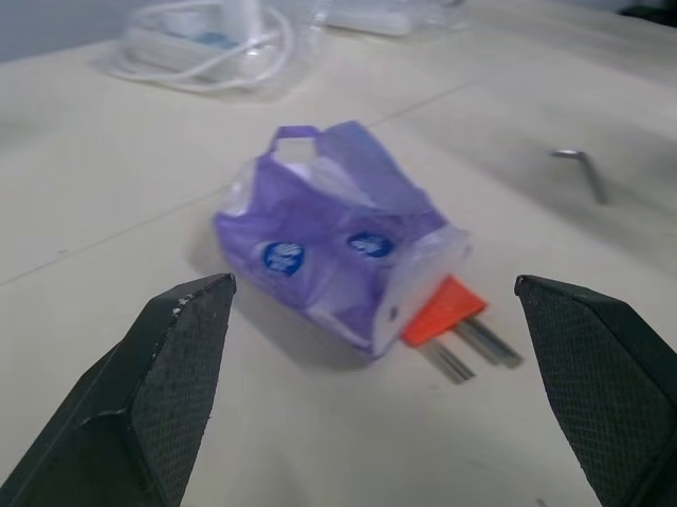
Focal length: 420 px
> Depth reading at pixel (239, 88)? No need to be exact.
44 cm
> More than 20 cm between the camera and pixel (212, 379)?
no
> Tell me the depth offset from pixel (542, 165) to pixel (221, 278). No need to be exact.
-24 cm
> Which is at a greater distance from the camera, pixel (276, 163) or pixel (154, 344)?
pixel (276, 163)
